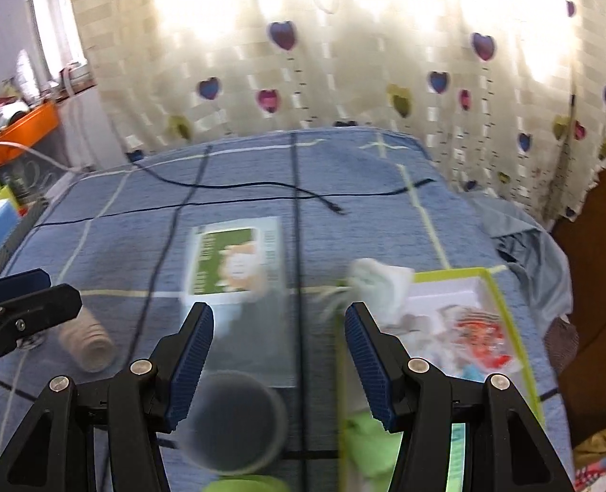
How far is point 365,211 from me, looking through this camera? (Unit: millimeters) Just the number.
368

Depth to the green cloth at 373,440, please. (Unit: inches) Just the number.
6.4

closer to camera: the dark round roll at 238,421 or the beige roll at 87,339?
dark round roll

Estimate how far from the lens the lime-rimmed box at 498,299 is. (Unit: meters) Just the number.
0.222

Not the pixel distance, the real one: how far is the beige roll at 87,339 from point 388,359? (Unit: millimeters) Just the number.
253

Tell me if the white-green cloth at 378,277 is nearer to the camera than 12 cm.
Nope

